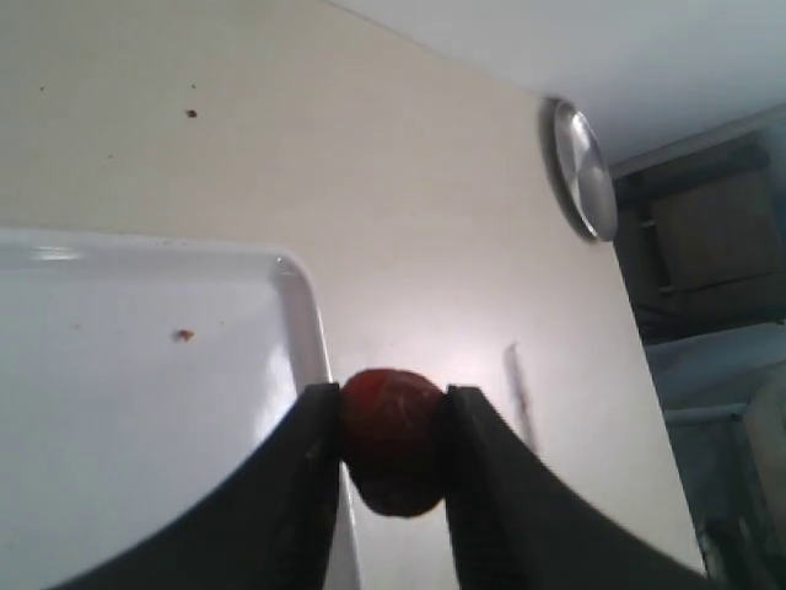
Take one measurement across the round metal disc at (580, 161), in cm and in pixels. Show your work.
True span ≈ 20.1 cm
Endpoints: (558, 103), (610, 240)
Apparent span = √((610 − 558)² + (240 − 103)²) = 147 px
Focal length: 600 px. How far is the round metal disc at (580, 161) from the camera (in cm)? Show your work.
Depth = focal length × true span ÷ apparent span = 600 × 20.1 ÷ 147 = 82.0 cm
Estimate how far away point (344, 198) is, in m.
0.405
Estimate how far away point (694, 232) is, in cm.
351.5
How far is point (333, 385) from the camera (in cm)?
11.5
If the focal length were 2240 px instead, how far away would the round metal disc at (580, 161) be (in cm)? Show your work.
Depth = focal length × true span ÷ apparent span = 2240 × 20.1 ÷ 147 = 306.3 cm
